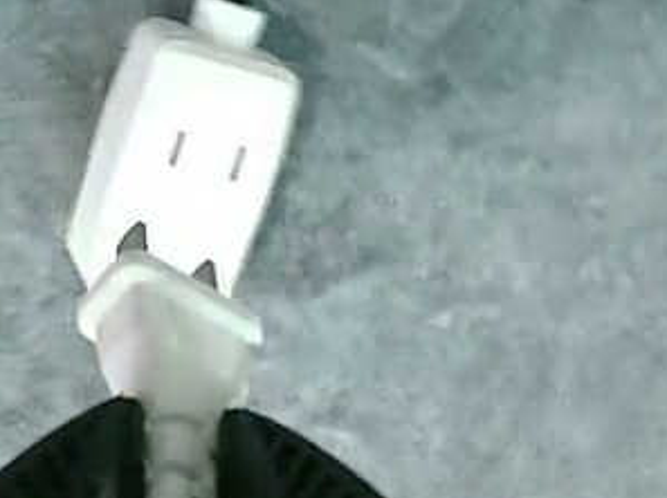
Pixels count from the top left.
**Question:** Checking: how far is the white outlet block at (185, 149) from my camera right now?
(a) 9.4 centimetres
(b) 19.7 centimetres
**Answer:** b

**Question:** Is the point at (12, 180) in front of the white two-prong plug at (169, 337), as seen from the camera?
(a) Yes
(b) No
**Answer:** b

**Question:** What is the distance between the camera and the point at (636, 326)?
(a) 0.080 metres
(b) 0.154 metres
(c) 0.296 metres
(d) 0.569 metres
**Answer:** c

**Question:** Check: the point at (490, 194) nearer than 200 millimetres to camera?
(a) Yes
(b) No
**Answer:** b

